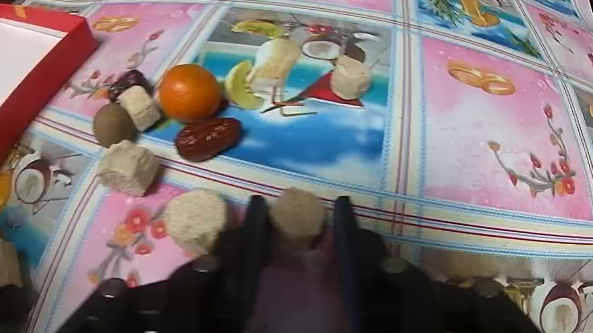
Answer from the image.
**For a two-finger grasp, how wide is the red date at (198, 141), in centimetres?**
1.7 centimetres

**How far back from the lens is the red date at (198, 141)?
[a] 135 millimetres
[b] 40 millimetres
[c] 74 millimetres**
[a]

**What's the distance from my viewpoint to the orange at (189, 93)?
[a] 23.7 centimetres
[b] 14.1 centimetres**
[b]

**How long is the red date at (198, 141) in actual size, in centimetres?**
3.1 centimetres

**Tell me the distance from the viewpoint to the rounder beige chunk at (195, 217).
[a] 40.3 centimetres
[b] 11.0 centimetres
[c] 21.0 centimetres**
[b]

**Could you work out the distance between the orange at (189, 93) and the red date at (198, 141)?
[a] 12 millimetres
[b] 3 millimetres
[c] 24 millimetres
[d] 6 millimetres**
[c]

